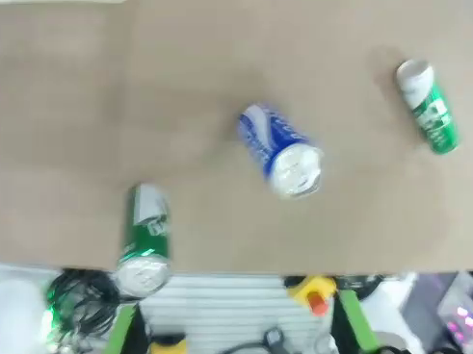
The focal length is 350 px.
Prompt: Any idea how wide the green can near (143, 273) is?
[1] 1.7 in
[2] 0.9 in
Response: 1

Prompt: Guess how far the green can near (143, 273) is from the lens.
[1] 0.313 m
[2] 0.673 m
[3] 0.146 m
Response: 1

